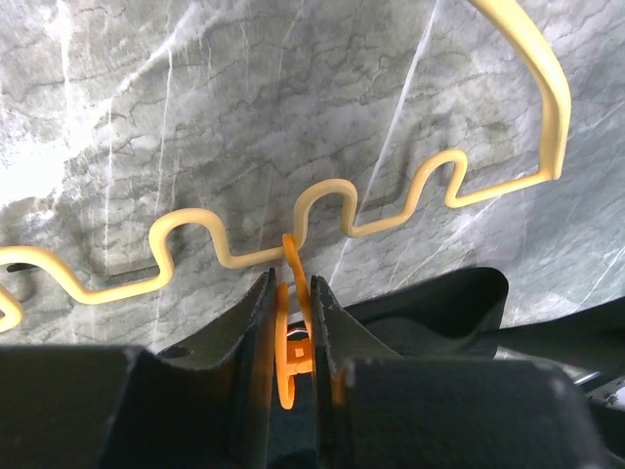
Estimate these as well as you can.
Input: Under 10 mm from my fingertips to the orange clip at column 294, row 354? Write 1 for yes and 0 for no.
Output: 0
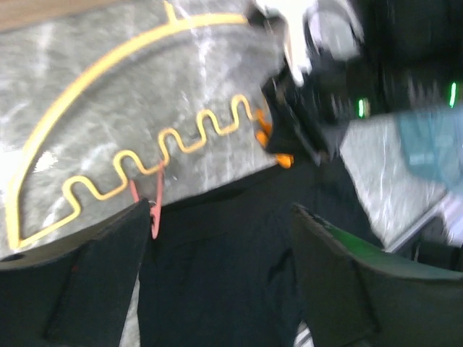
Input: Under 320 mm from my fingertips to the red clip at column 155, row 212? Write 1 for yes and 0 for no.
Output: 1
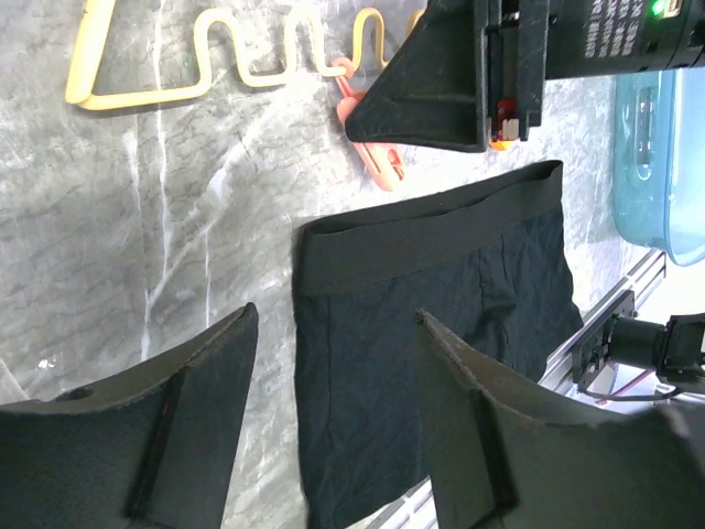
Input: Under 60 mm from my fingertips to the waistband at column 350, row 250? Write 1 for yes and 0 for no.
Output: 0
